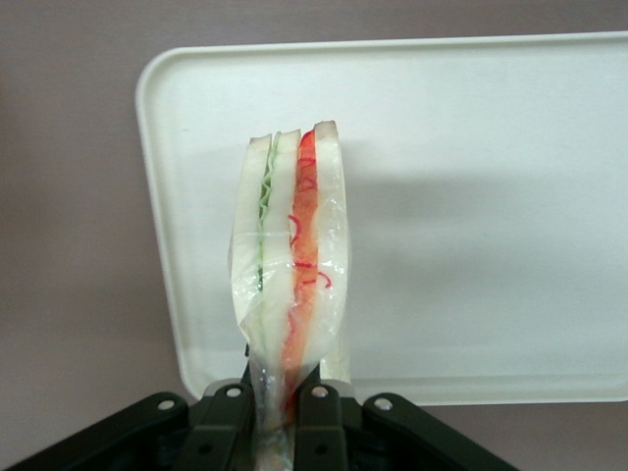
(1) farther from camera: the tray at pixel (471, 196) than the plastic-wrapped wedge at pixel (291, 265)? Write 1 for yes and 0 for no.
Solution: 1
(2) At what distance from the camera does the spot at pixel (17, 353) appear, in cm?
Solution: 30.9 cm
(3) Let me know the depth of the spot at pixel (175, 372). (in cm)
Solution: 31.2 cm
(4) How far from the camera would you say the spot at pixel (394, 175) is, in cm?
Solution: 25.9 cm
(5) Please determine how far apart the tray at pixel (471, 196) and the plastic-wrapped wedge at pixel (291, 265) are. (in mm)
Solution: 176 mm
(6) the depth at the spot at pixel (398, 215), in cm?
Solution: 26.8 cm
